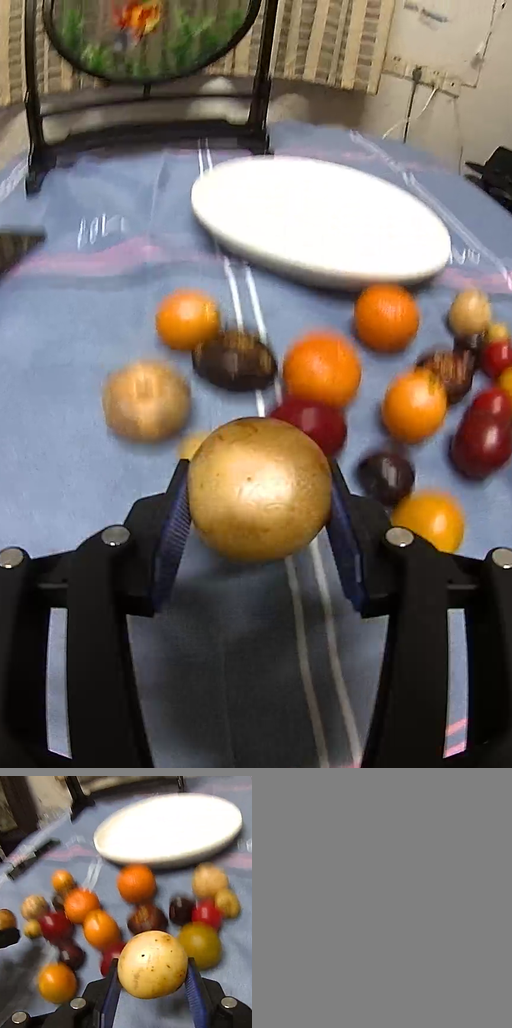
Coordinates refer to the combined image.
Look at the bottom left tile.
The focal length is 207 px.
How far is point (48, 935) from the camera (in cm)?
21.6
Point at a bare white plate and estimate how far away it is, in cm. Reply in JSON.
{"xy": [166, 830], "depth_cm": 35.4}
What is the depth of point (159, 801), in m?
0.409
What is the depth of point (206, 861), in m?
0.274
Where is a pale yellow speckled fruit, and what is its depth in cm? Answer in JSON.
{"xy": [153, 971], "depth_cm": 9.4}
